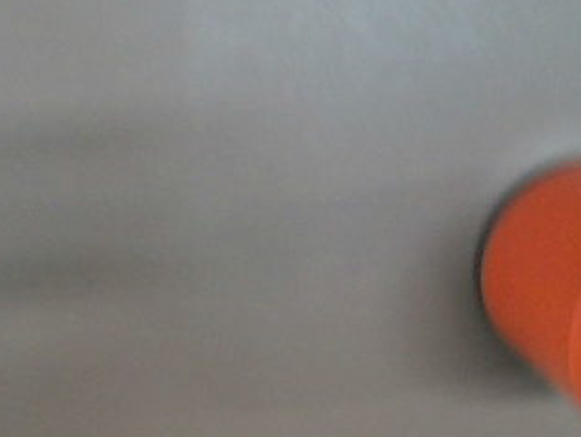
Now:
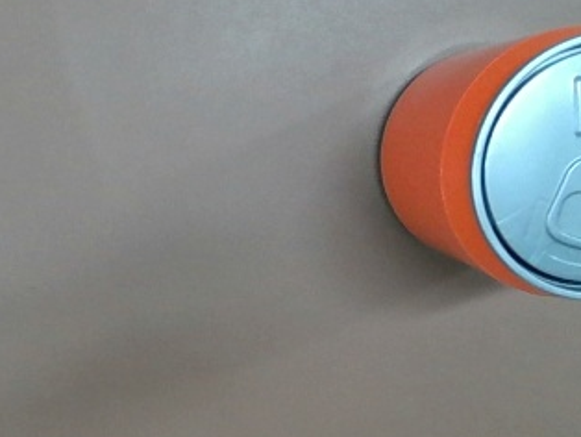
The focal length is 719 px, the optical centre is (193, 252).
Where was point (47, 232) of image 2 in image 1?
[116, 230]
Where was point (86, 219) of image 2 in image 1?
[160, 227]
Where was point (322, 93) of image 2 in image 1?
[443, 160]
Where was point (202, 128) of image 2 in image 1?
[308, 164]
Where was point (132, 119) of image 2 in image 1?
[237, 136]
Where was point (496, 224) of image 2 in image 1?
out of view
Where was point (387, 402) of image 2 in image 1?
out of view
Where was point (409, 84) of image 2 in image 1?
[534, 173]
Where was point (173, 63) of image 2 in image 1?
[296, 89]
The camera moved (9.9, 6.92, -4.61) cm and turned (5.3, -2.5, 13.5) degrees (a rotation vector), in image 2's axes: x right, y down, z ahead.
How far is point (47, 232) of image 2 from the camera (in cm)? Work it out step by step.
In image 1: (116, 230)
Lens distortion: small
With the camera's turn undone = (116, 230) rotated by (-5.3, 2.5, -13.5) degrees = (152, 311)
Parallax in x = 152 - 47 = 105 px
Pixels from centre = 152 - 193 = -41 px
Depth = (focal length * move right - pixels from centre * move ahead) / parallax = (719 * 9.9 - (-41) * (-4.61)) / 105 = (7118.1 - 189.01) / 105 = 6929.09 / 105 = 66.0 cm
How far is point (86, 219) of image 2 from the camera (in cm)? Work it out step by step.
In image 1: (160, 227)
Lens distortion: small
With the camera's turn undone = (160, 227) rotated by (-5.3, 2.5, -13.5) degrees = (194, 298)
Parallax in x = 194 - 86 = 108 px
Pixels from centre = 194 - 193 = 1 px
Depth = (focal length * move right - pixels from centre * move ahead) / parallax = (719 * 9.9 - 1 * (-4.61)) / 108 = (7118.1 - (-4.61)) / 108 = 7122.71 / 108 = 66.0 cm
